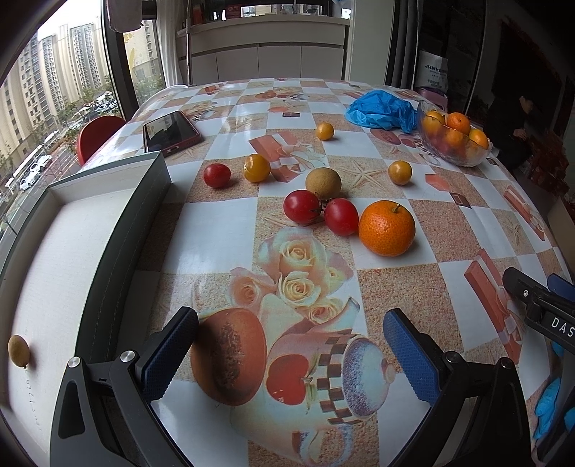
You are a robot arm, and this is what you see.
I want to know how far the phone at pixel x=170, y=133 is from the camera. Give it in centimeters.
approximately 23.9 centimeters
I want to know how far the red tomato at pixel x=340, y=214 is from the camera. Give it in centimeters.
approximately 13.3 centimeters
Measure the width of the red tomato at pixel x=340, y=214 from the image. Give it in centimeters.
approximately 2.1 centimeters
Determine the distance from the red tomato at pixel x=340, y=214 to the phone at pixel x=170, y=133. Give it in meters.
approximately 0.255 meters
